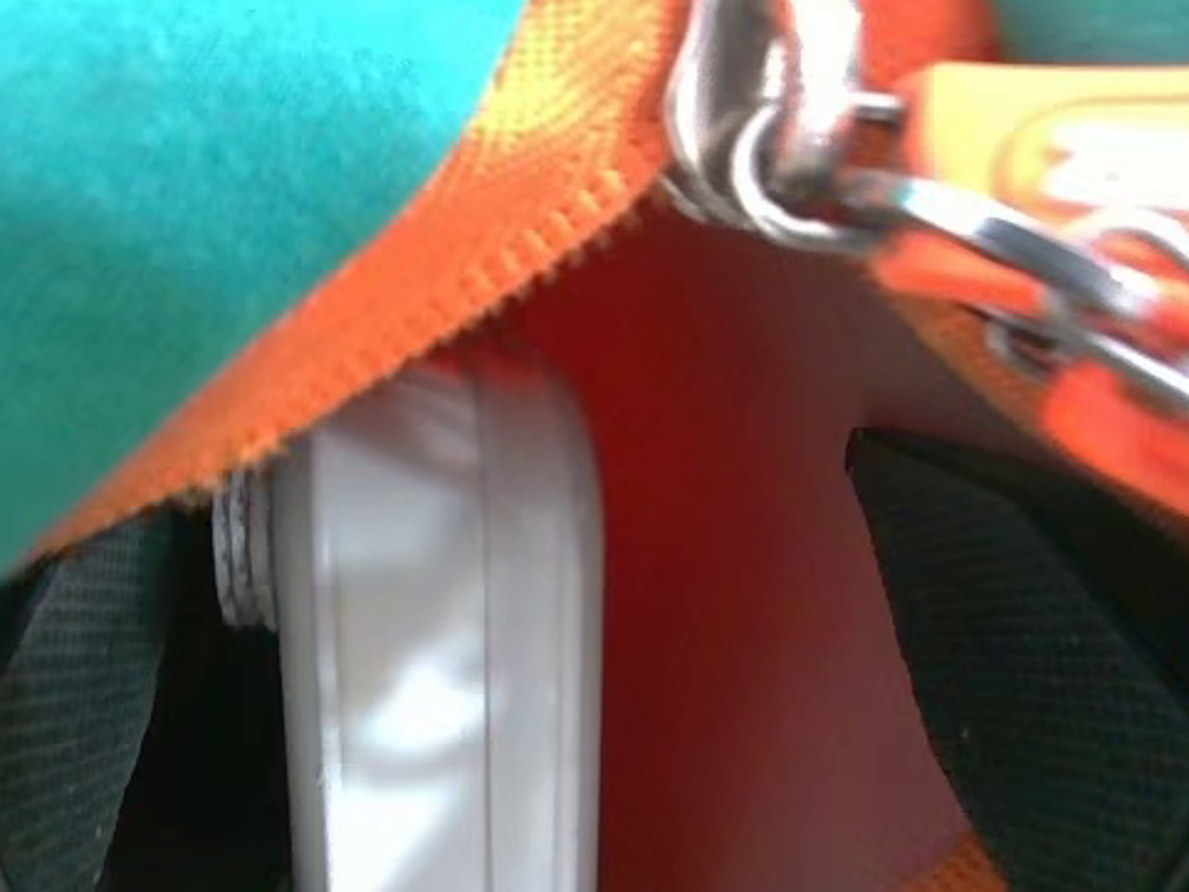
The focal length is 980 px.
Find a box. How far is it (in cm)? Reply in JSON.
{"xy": [433, 685], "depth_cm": 7.3}
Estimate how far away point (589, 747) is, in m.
0.078
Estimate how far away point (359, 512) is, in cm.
7.0
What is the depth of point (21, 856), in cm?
6.2
